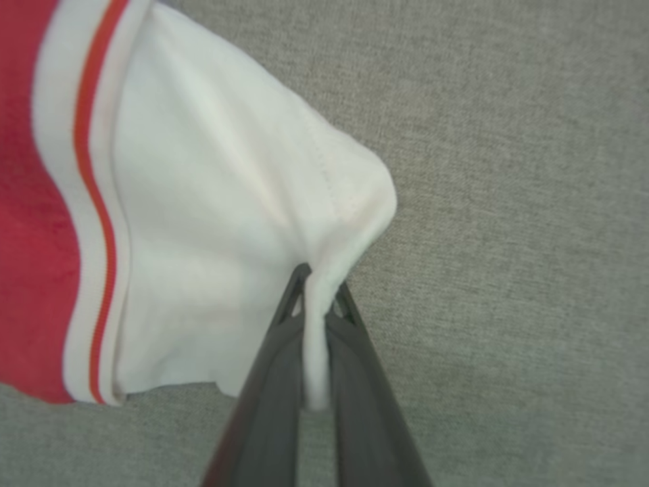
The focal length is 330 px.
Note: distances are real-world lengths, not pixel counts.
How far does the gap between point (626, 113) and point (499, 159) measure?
0.049 m

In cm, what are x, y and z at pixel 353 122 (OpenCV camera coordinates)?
(1.0, -3.9, 10.7)

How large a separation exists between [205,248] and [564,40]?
13.8 cm

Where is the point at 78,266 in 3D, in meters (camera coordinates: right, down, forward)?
(-0.081, 0.008, 0.103)

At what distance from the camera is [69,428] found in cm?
10.8

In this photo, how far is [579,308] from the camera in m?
0.114

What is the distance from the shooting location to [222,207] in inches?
3.92

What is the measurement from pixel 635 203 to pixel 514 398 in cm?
7.8

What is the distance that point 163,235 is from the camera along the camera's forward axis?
10.3 cm

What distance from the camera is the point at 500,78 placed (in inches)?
4.35

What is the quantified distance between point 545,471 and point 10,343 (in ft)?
0.622

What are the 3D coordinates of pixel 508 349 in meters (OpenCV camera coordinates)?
(0.062, 0.036, 0.114)

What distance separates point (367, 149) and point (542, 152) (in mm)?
58

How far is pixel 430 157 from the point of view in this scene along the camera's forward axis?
0.358 ft

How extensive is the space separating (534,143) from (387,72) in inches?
2.12

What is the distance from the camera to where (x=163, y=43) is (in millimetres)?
94

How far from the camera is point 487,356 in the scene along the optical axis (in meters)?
0.113

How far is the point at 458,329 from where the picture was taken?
11.2 centimetres
